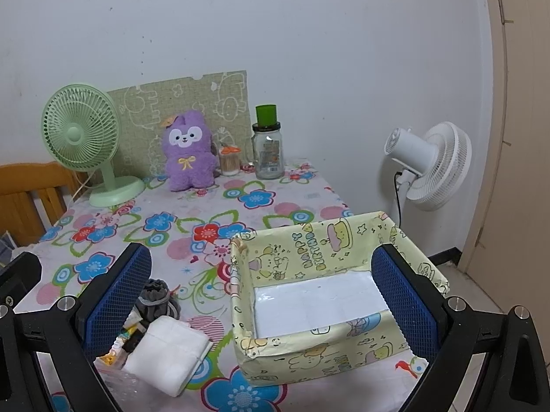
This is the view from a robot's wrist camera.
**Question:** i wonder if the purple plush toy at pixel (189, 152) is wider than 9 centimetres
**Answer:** Yes

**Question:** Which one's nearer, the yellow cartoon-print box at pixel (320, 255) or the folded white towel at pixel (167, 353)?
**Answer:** The folded white towel

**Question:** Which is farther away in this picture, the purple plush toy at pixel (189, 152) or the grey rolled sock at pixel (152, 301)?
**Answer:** The purple plush toy

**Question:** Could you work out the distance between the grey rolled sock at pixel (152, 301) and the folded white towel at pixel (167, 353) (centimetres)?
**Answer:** 7.1 centimetres

